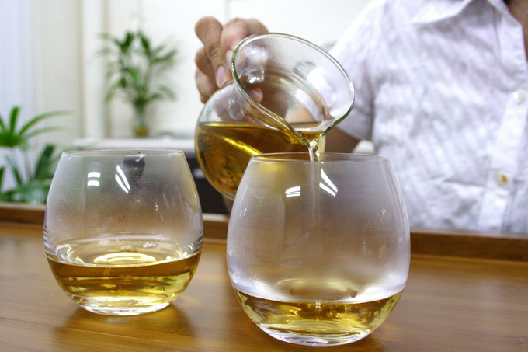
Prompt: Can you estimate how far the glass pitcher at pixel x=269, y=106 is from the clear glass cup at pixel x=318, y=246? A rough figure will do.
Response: That's roughly 156 mm.

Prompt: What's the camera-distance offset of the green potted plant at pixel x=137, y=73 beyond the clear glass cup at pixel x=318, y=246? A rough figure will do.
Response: By about 2502 mm.

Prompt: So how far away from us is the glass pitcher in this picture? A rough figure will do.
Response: Around 491 mm.

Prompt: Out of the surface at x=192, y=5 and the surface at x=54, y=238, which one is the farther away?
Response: Looks like the surface at x=192, y=5.

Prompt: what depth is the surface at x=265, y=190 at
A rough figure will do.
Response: Depth: 371 mm.

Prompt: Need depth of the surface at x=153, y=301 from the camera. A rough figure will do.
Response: 422 mm, roughly.

